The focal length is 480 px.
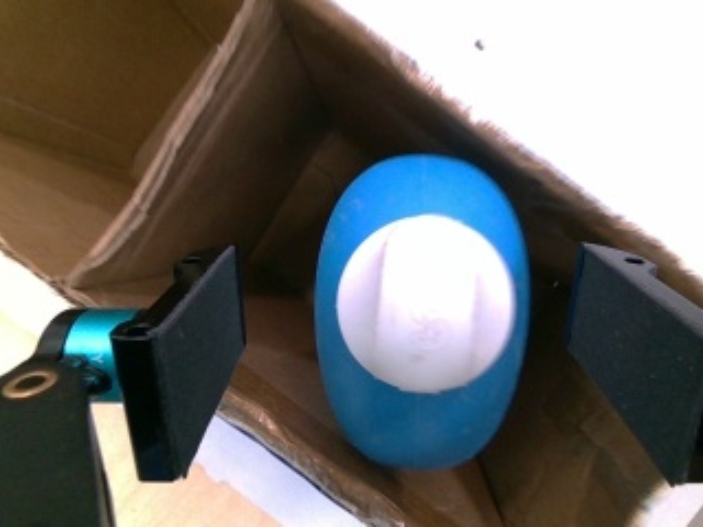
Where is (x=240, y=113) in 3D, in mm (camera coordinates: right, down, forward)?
(-34, -46, 148)

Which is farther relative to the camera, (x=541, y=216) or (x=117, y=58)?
(x=117, y=58)

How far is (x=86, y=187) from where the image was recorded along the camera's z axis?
211 millimetres

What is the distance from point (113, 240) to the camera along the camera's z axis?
0.12m

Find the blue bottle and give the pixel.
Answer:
[422, 330]

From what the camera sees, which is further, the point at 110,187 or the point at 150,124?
the point at 150,124

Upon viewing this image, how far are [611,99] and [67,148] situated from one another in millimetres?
291

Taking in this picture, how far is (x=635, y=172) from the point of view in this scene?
0.27 m

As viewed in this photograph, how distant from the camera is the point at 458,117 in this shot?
0.383ft

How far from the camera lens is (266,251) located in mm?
281

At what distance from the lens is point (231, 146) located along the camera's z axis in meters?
0.16

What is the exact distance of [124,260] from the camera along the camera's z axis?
13.4 centimetres

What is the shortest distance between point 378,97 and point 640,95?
0.652 feet

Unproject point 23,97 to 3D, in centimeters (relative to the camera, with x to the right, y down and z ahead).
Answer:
(-13.4, -6.8, 19.7)

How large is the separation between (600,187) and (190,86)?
247 mm

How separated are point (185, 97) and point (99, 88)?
0.06 metres

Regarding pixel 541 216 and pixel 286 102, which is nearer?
pixel 541 216

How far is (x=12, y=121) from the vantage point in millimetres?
199
